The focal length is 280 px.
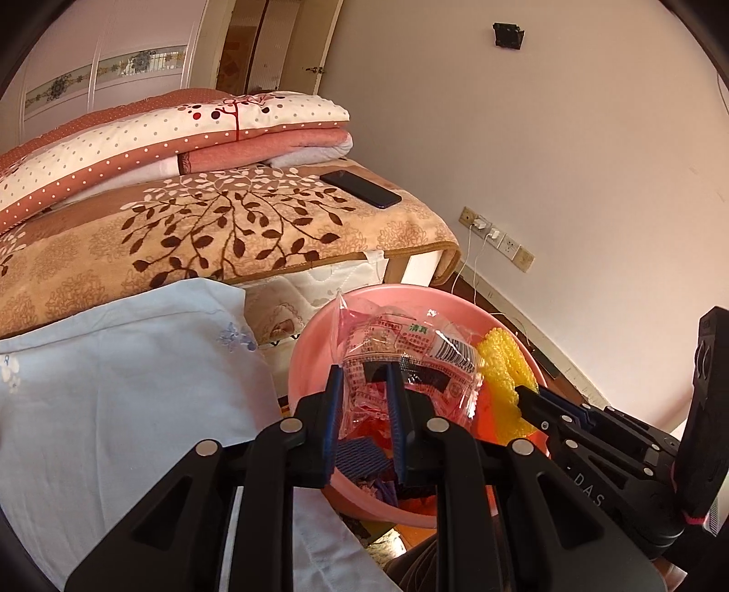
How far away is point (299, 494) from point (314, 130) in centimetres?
59.9

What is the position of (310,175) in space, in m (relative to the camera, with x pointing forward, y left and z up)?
(0.510, 0.109, 0.248)

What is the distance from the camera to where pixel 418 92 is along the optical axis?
49.31 inches

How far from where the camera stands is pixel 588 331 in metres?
0.902

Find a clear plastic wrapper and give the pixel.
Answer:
(401, 355)

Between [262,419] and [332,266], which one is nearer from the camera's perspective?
[262,419]

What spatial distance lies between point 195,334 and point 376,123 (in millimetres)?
1827

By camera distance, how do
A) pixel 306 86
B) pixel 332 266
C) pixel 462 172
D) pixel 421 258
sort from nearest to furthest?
1. pixel 332 266
2. pixel 421 258
3. pixel 462 172
4. pixel 306 86

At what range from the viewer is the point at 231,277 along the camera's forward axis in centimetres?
31.0

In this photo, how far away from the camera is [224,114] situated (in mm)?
362

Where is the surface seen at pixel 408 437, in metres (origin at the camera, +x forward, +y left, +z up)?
(0.071, -0.012, -0.038)

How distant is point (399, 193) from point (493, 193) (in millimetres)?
834

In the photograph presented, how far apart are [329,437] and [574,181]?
1.231 metres

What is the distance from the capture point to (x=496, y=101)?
941mm

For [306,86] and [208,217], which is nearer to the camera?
[208,217]

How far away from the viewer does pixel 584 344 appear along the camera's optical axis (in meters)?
0.921

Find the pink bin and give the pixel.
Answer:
(315, 346)

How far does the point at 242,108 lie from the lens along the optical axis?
379 mm

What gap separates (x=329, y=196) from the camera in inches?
17.72

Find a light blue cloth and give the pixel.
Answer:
(114, 387)
